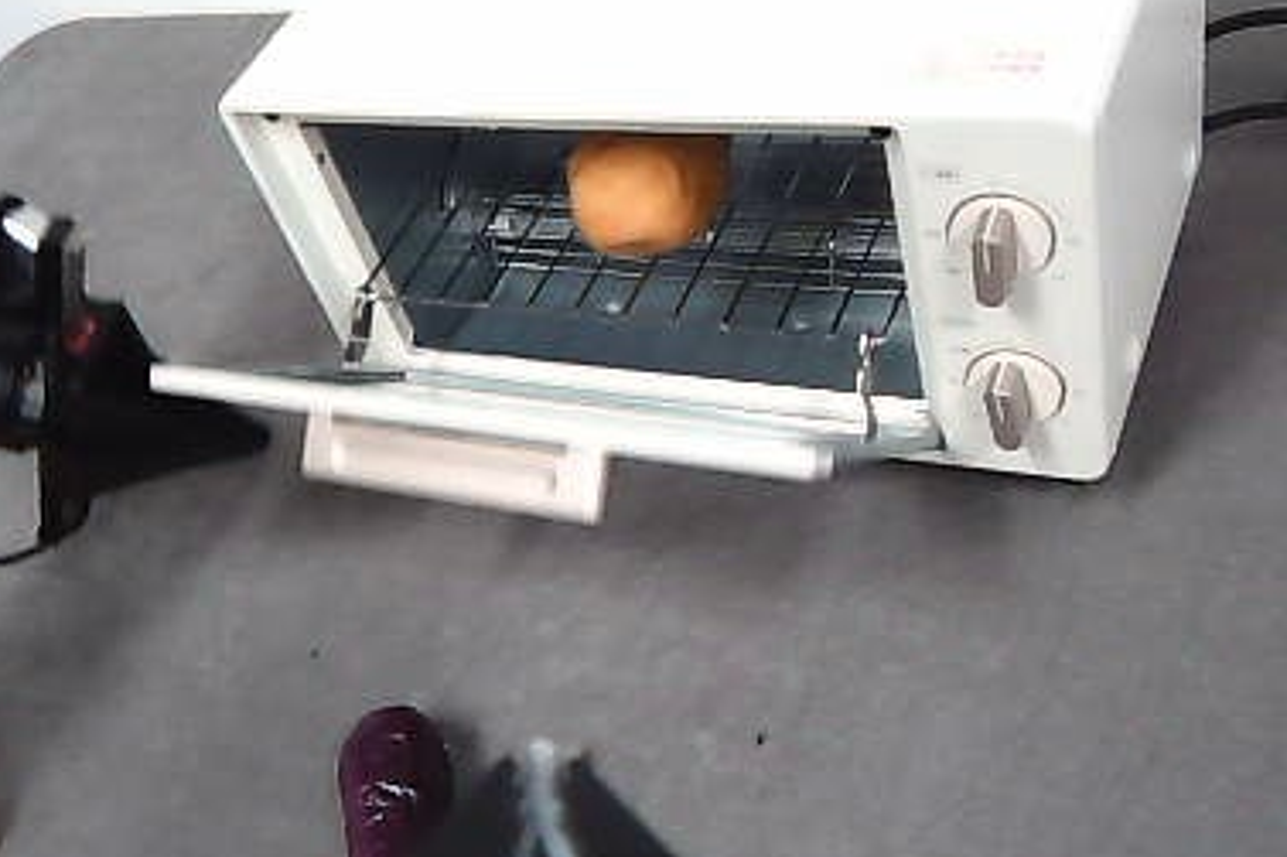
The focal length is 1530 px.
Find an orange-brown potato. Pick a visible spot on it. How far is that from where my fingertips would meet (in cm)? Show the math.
Where the fingertips would meet: pixel (551, 791), depth ≈ 13.4 cm
Orange-brown potato: pixel (643, 189), depth ≈ 61.4 cm
Ahead = object depth − fingertip depth = 61.4 − 13.4 = 48.0 cm
Right of the fingertips ≈ 3.6 cm
Down from the fingertips ≈ -14.8 cm
Distance = √(ahead² + right² + down²) = √(48.0² + 3.6² + (-14.8)²) = 50.4 cm
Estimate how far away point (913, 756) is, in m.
0.592
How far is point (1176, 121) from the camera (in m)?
0.634
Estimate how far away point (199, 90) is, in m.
1.085
